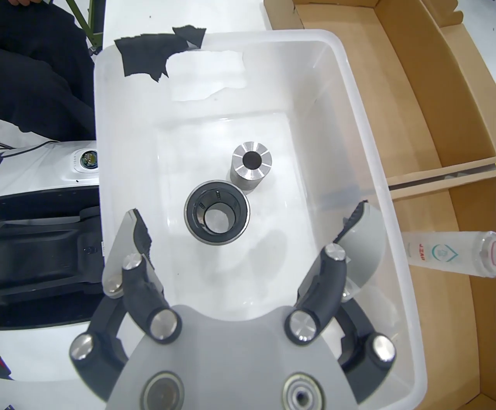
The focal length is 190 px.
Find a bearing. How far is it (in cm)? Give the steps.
Pixel: (193, 218)
Opposite edges: (184, 212), (249, 212)
Size in pixels = 249 - 184 = 65 px
Actual size: about 5.1 cm
Distance = focal length * actual size / size in pixels = 190 * 5.1 / 65 = 14.9 cm
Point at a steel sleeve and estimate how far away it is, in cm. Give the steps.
Pixel: (242, 170)
Opposite edges: (234, 150), (263, 178)
Size in pixels = sqrt((263 - 234)^2 + (178 - 150)^2) = 40 px
Actual size: about 3.8 cm
Distance = focal length * actual size / size in pixels = 190 * 3.8 / 40 = 18.1 cm
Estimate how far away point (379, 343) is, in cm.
6.5
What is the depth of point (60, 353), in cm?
35.6
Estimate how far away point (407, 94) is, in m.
0.259
